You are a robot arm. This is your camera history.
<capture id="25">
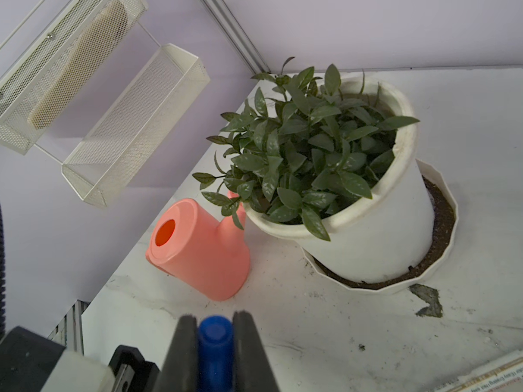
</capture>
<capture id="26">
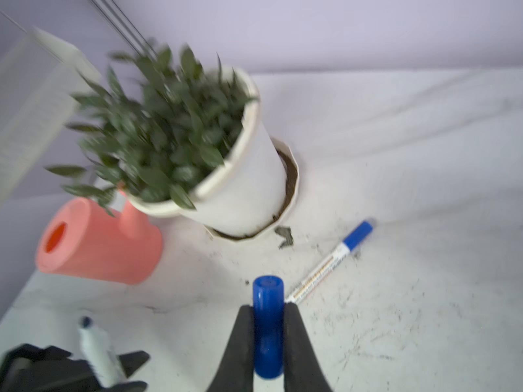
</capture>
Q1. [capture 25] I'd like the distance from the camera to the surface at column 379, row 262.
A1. about 29.8 cm

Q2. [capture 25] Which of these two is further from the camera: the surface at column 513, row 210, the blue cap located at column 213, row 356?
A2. the surface at column 513, row 210

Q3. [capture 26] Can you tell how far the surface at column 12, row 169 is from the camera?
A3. about 37.6 cm

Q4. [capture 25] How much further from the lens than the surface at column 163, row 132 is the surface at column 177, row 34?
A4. about 8.2 cm

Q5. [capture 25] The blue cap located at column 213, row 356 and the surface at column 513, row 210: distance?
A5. about 32.8 cm

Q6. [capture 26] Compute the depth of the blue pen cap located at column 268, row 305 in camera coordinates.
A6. about 8.5 cm

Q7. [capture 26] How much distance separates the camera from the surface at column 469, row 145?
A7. about 23.6 cm

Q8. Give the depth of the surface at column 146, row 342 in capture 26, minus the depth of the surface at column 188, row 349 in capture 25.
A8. 23.3 cm

